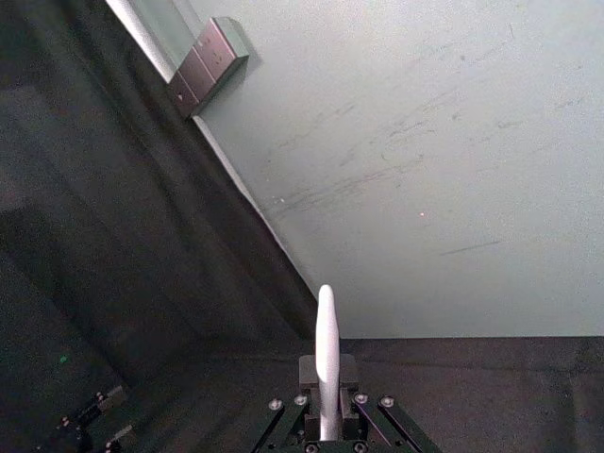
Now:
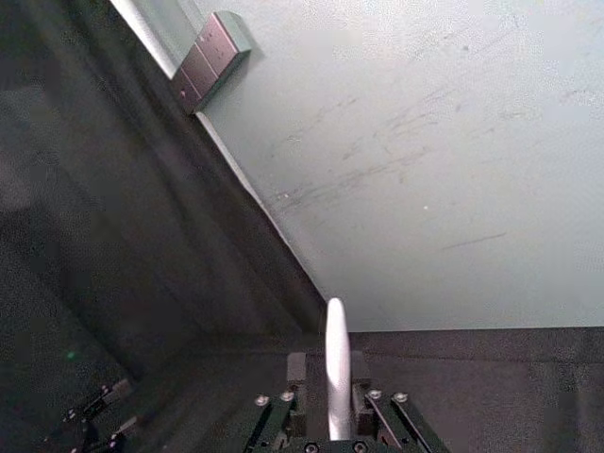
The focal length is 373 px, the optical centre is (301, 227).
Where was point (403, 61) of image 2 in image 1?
[401, 70]
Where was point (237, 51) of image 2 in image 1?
[235, 56]
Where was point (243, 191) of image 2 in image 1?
[240, 195]
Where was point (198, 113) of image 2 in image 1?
[195, 117]
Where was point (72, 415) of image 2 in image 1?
[66, 423]
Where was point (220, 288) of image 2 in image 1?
[215, 292]
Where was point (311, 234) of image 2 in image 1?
[307, 239]
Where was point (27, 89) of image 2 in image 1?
[23, 91]
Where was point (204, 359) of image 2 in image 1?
[199, 364]
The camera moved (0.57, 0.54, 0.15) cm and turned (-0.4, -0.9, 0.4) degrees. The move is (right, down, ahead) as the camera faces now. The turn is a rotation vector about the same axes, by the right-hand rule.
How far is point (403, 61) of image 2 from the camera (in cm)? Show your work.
Same point in image 1: (401, 70)
Lens distortion: small
Corrected for the turn = (401, 70) rotated by (0.4, 0.9, -0.4) degrees = (406, 66)
Disparity in y = 66 - 61 = 5 px, too small to triangulate
Depth by eye ≈ 57.5 cm
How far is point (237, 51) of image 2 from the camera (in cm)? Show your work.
Same point in image 1: (235, 56)
Lens distortion: small
Corrected for the turn = (235, 56) rotated by (0.4, 0.9, -0.4) degrees = (240, 54)
Disparity in x = 240 - 237 = 3 px, too small to triangulate
Depth by eye ≈ 70.9 cm
